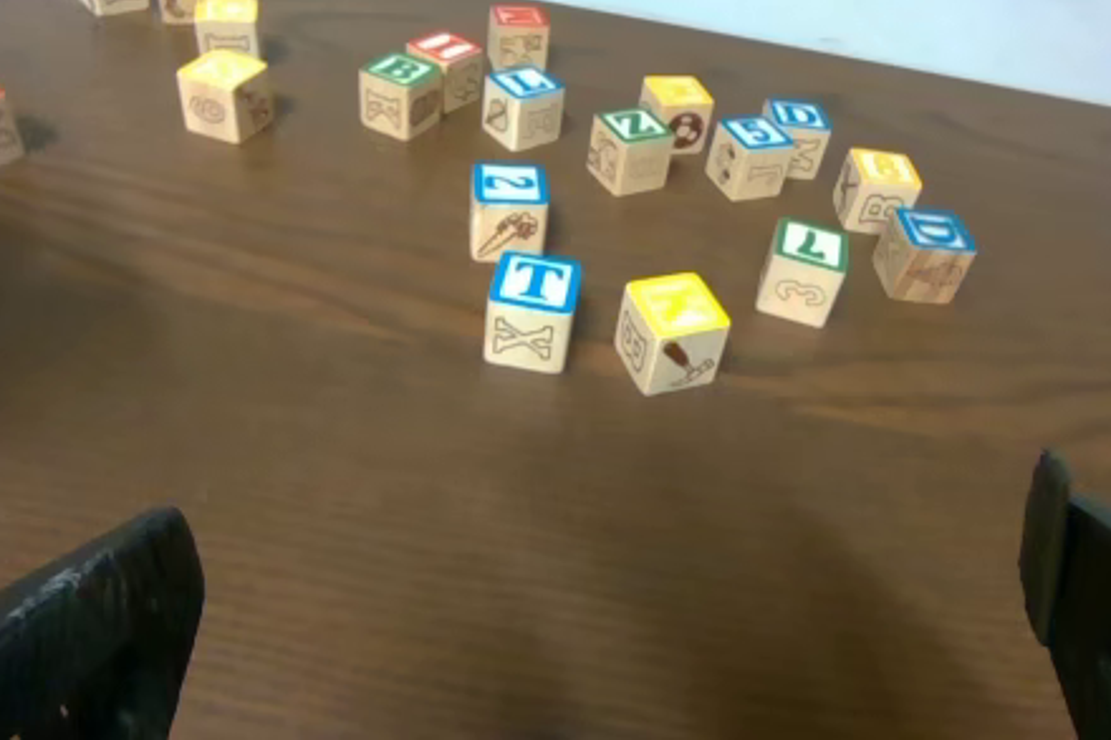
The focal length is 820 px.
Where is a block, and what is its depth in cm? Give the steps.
Position in the image: (670, 322)
Endpoints: (661, 278), (683, 387)
Apparent size = sqrt((683 - 661)^2 + (387 - 278)^2) = 111 px
Real size ≈ 4.0 cm
Distance from the camera = focal length * real size / apparent size = 820 * 4.0 / 111 = 29.5 cm
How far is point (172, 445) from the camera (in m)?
0.252
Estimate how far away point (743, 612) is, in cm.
23.6
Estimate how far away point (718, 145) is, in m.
0.406
